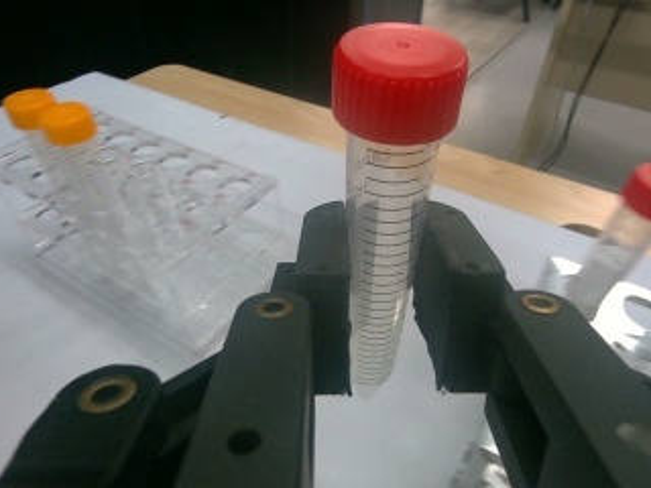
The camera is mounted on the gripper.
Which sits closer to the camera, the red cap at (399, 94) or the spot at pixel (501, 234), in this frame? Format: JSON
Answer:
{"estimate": "red cap at (399, 94)"}
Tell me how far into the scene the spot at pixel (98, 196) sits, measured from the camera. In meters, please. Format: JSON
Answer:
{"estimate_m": 0.217}
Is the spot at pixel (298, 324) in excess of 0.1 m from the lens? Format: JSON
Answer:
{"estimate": false}
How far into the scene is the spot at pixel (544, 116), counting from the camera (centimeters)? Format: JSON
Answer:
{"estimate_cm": 145.8}
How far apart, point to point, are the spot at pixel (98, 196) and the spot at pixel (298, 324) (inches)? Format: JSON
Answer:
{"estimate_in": 7.3}
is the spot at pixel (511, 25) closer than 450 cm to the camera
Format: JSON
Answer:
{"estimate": true}
